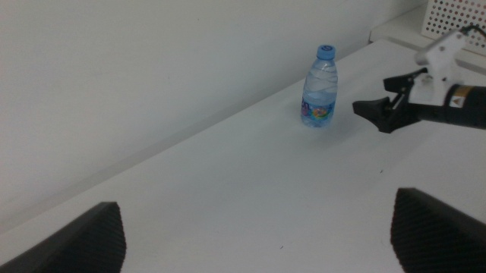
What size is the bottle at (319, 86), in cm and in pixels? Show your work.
Real span: about 16.3 cm
Edge pixels: (315, 126), (325, 45)
Span in the image = sqrt((325 - 315)^2 + (126 - 45)^2) = 82 px
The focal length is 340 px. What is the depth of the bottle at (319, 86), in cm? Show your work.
Depth = focal length * real span / span in the image = 340 * 16.3 / 82 = 67.6 cm
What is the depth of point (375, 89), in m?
0.788
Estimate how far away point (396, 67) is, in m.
0.857
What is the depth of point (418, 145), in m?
0.659
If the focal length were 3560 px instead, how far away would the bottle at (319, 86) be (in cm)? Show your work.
Depth = focal length * real span / span in the image = 3560 * 16.3 / 82 = 707.7 cm
